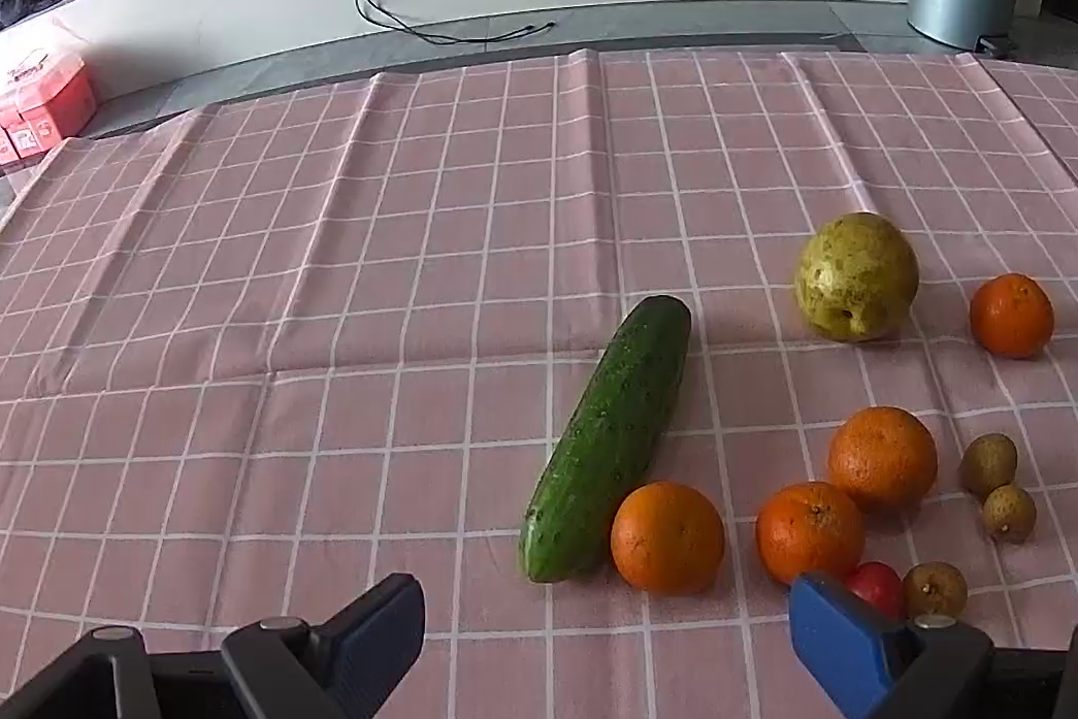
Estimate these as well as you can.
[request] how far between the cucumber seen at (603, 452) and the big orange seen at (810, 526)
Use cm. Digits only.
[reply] 8.8
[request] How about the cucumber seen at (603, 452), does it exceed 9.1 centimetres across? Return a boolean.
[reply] false
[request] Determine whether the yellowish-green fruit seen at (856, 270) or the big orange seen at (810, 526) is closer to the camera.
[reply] big orange
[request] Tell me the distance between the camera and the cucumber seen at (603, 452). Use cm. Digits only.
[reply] 31.3
